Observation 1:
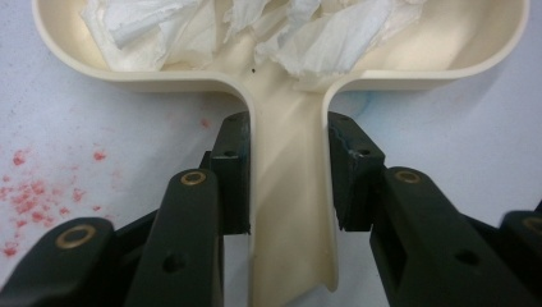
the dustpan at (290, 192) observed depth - 9.0 centimetres
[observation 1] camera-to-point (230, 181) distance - 6.7 centimetres
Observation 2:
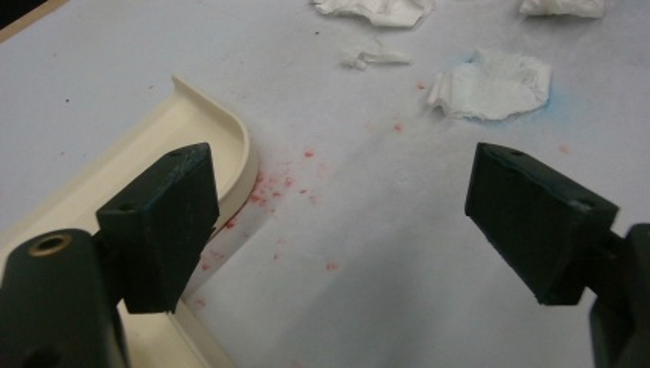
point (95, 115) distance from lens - 22.1 centimetres
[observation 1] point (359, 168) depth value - 6.5 centimetres
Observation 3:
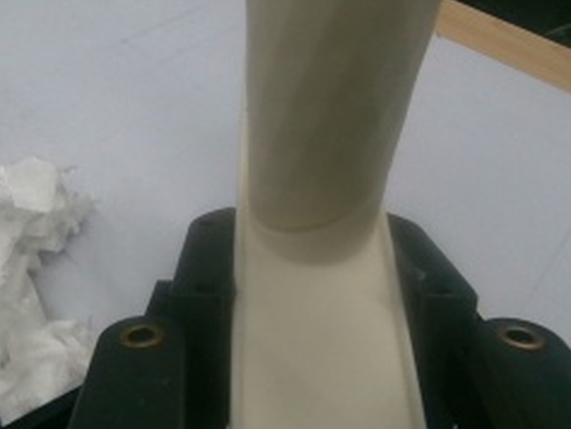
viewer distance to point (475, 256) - 21.5 centimetres
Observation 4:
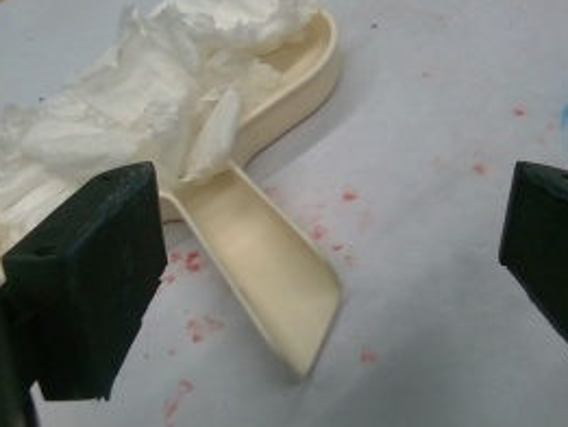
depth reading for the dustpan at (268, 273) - 16.2 centimetres
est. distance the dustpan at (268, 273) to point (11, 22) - 29.8 centimetres
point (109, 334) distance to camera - 8.3 centimetres
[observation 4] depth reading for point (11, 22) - 34.0 centimetres
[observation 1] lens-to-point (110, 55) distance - 8.6 centimetres
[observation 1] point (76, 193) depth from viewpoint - 11.4 centimetres
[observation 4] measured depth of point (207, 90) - 18.3 centimetres
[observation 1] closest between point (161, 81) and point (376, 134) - Point (161, 81)
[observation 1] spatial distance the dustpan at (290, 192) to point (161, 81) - 5.2 centimetres
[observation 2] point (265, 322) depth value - 13.0 centimetres
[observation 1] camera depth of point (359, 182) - 6.5 centimetres
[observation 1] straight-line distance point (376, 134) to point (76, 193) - 12.8 centimetres
